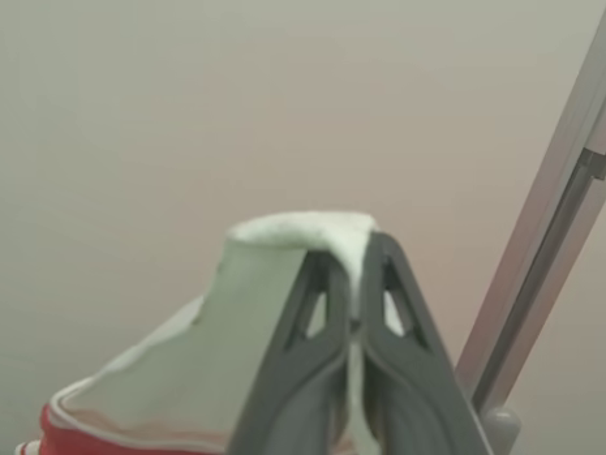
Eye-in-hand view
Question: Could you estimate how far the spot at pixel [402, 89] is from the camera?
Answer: approx. 42.9 centimetres

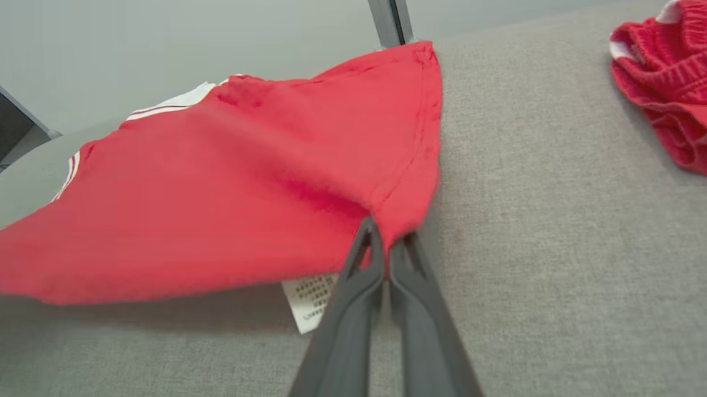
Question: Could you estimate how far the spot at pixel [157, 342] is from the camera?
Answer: approx. 21.7 centimetres

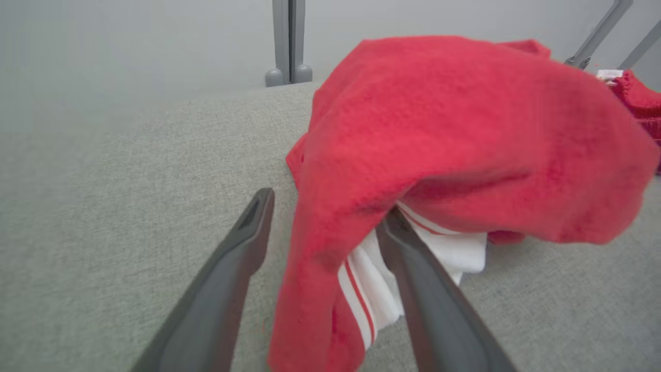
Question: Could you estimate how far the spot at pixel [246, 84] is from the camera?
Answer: approx. 54.5 centimetres

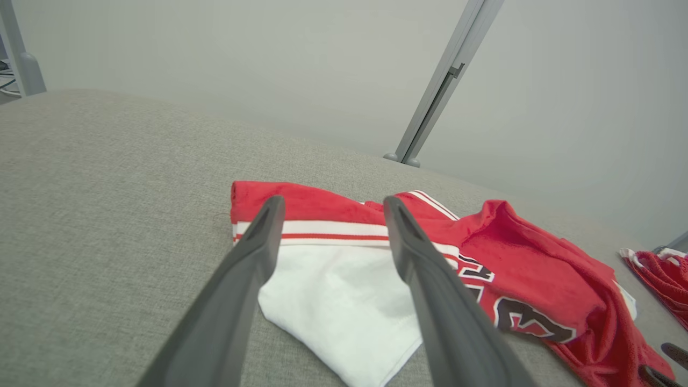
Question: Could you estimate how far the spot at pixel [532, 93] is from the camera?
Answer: approx. 62.1 centimetres

